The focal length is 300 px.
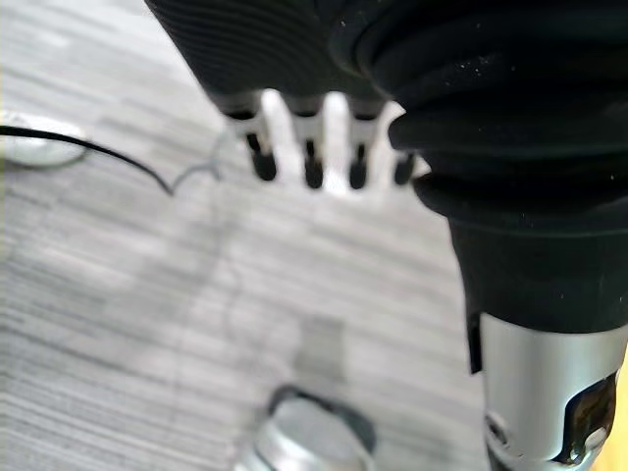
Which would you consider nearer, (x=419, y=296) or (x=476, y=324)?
(x=476, y=324)

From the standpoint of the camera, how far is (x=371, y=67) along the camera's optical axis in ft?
0.223

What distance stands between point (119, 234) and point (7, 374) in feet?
0.784

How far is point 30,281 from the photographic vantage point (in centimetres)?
45.0

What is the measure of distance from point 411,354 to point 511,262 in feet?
1.661

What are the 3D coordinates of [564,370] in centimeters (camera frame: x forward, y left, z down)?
(6.5, -5.2, 2.7)

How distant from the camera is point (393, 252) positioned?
0.607 metres

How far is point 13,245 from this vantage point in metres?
0.466

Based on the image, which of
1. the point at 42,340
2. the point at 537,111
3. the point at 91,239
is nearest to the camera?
the point at 537,111

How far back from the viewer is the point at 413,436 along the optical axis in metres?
0.465

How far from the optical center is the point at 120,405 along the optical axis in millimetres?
411

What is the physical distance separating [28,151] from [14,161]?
0.031 metres

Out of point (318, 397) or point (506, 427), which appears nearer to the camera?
point (506, 427)

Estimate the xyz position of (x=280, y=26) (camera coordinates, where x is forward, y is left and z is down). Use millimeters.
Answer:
(74, 11, -55)

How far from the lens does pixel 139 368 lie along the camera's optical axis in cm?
43.5

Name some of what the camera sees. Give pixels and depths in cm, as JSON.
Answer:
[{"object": "grey striped floor", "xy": [119, 294], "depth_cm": 46.9}]

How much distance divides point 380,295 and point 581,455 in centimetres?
48.7

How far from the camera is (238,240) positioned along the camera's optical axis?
551 mm
